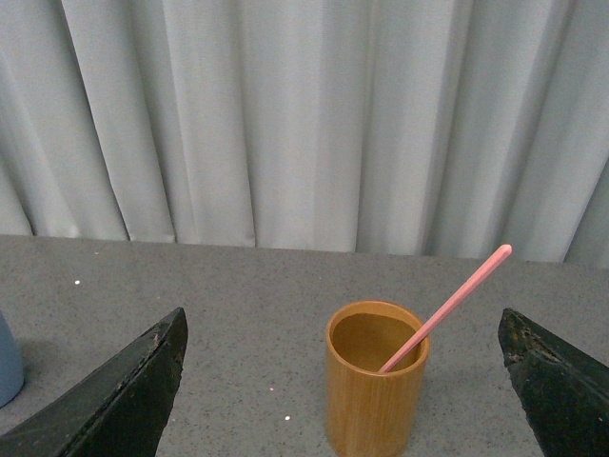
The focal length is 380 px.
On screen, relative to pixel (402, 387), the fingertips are higher.
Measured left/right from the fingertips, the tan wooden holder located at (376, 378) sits 4 centimetres to the right.
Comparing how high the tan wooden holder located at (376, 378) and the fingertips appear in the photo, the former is lower.
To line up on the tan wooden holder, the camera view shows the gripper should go down.
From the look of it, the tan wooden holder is 28 centimetres from the camera.
